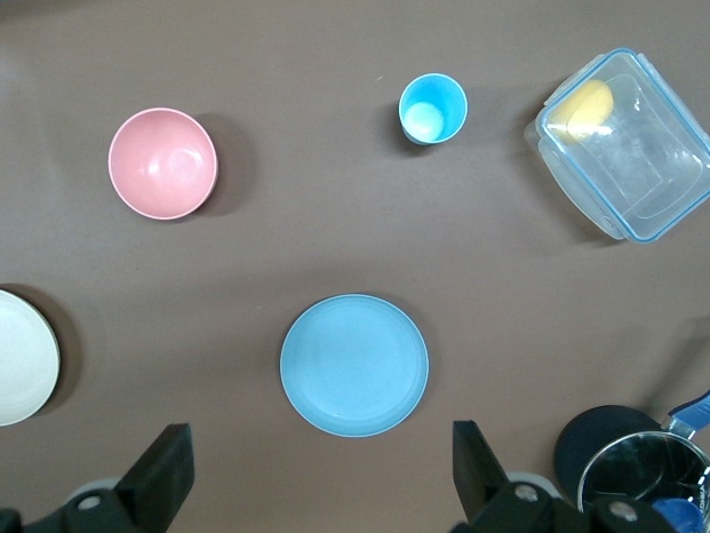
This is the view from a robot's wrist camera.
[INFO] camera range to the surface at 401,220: 0.597 meters
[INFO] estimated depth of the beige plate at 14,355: 0.614 meters
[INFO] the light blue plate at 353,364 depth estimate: 0.615 meters
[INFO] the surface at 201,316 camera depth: 0.619 meters
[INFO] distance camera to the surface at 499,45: 0.569 meters
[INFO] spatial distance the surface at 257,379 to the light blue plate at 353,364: 0.139 meters
